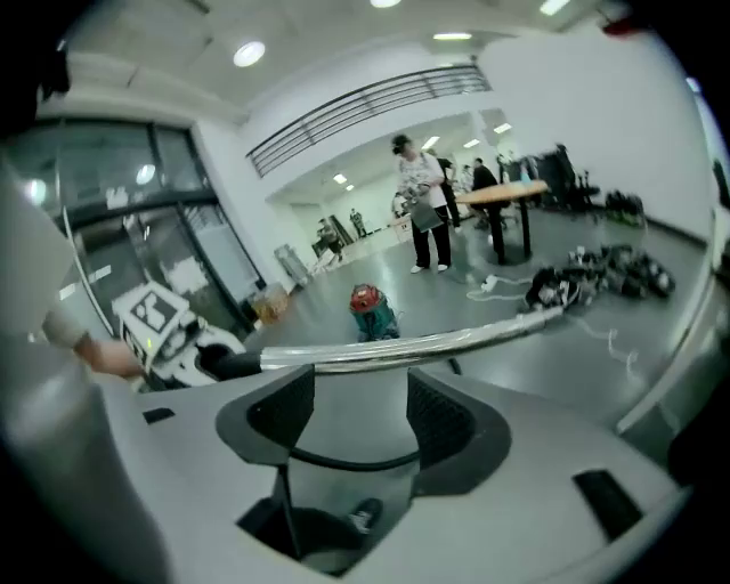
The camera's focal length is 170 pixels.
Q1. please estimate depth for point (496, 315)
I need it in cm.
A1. Point (496, 315) sits about 113.2 centimetres away.

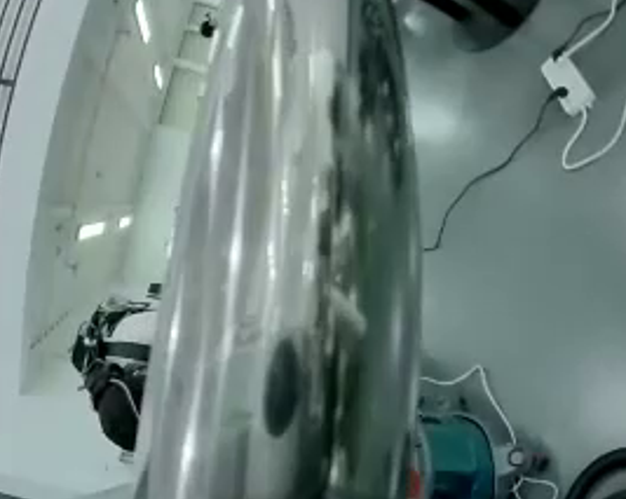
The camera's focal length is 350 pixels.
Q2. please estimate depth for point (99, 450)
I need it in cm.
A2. Point (99, 450) sits about 261.7 centimetres away.

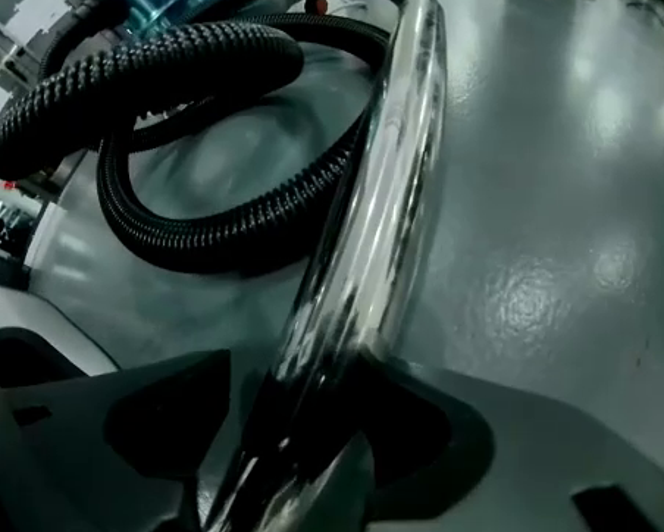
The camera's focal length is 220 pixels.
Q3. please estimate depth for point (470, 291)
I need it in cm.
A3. Point (470, 291) sits about 12.0 centimetres away.

